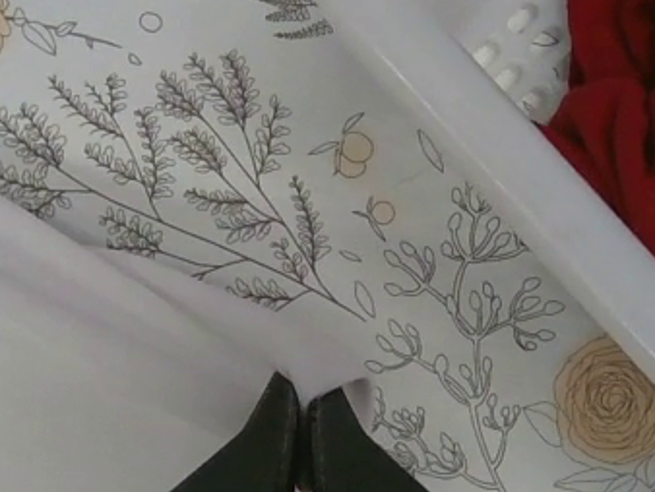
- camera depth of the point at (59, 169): 0.217 metres
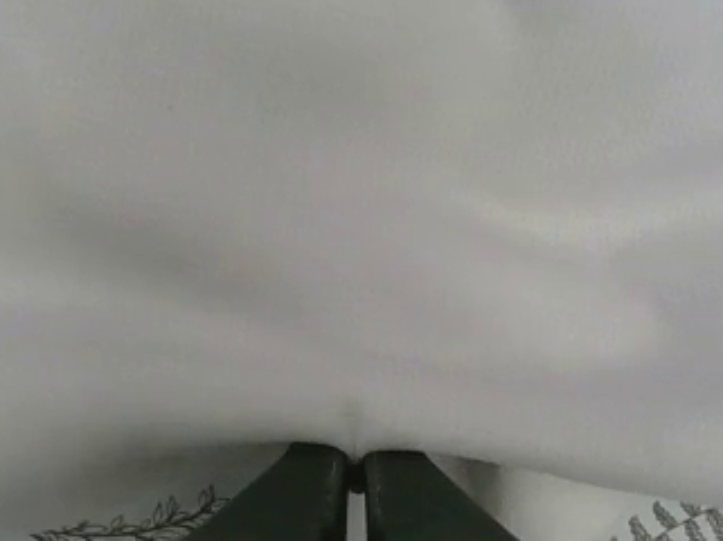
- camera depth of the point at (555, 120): 0.135 metres
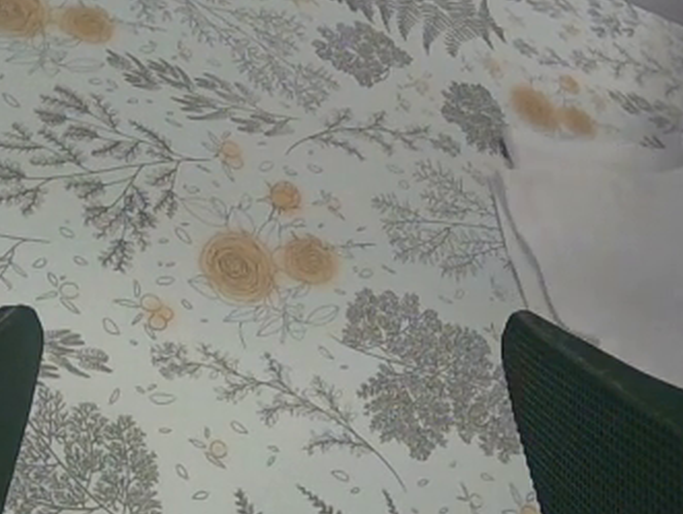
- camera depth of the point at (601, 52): 0.671 metres
